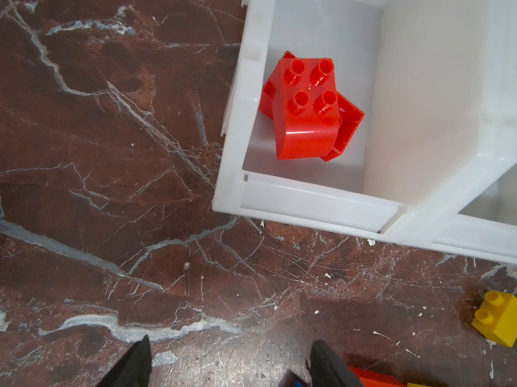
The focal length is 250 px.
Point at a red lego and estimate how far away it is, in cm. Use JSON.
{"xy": [384, 386], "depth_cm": 16.9}
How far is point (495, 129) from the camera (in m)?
0.112
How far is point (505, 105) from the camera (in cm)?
11.4
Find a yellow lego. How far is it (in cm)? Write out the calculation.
Position in the image: (502, 314)
Opposite edges: (489, 339), (511, 294)
Apparent size = √((511 - 489)² + (339 - 294)²) = 50 px
True size ≈ 3.6 cm
Distance = focal length × true size / apparent size = 250 × 3.6 / 50 = 18.0 cm
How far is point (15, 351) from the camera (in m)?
0.152
